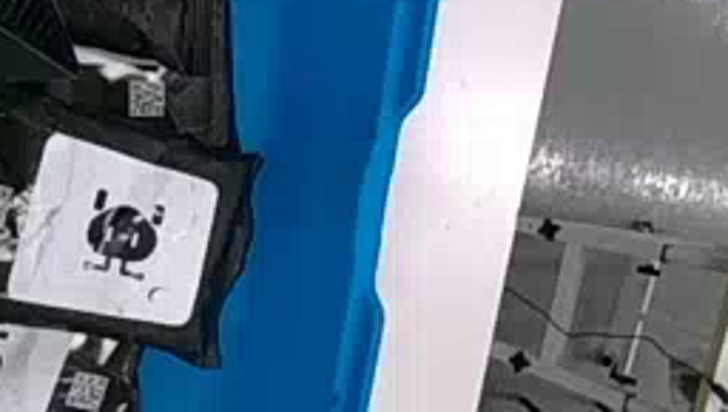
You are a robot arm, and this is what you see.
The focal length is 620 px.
**Question:** From where this photo was taken, how far away is point (243, 294), in centimetres?
**Answer:** 29.7

**Question:** depth of point (206, 1)
Give it in centimetres.
**Answer:** 21.1

**Question:** Camera distance of point (214, 58), in centimetres?
**Answer:** 23.5

**Question:** please estimate depth for point (152, 78)
Give it in centimetres.
**Answer:** 22.9

**Question:** Depth reading at point (109, 390), in centimetres?
**Answer:** 23.4

